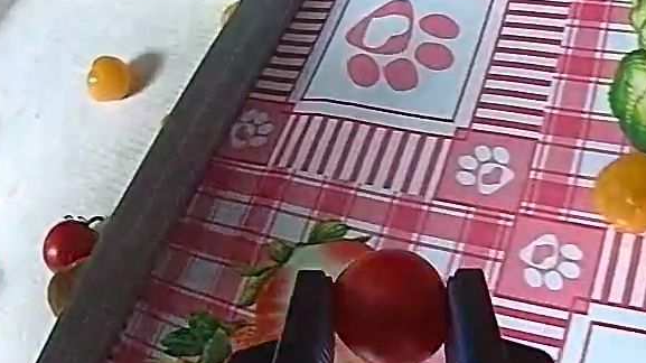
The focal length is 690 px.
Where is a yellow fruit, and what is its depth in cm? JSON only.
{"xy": [628, 192], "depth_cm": 19.2}
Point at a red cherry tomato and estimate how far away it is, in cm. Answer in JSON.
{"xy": [386, 297], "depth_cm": 10.9}
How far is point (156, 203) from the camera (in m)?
0.242
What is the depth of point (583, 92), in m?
0.236
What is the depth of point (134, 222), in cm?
23.3
